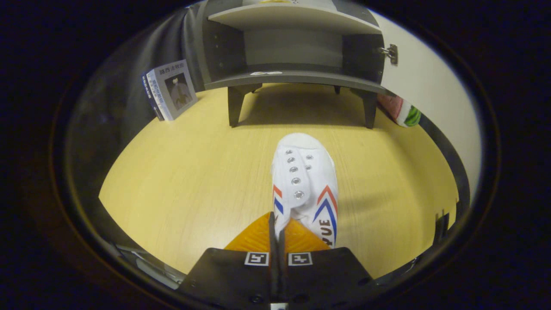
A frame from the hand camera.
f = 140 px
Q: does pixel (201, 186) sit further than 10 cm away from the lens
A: yes
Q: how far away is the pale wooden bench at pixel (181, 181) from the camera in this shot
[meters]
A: roughly 0.215 m
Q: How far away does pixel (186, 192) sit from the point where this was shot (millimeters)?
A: roughly 202 mm
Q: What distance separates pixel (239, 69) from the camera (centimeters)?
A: roughly 30.0 cm
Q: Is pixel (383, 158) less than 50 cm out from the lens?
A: yes
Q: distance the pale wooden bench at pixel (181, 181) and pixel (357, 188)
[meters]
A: roughly 0.306 m
